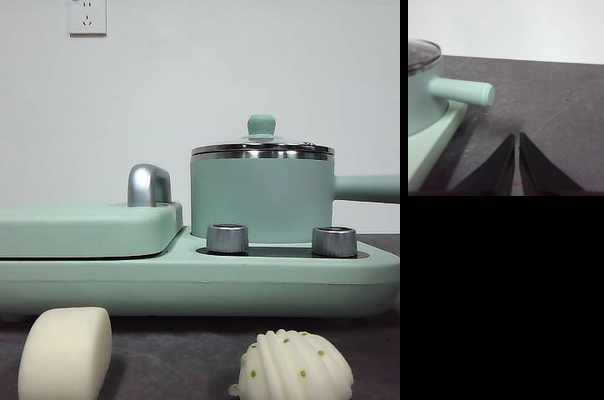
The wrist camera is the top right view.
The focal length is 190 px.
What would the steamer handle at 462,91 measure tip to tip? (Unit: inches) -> My estimate is 3 inches.
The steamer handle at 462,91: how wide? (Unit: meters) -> Around 0.03 meters across.
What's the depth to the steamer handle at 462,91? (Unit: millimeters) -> 244 millimeters from the camera.
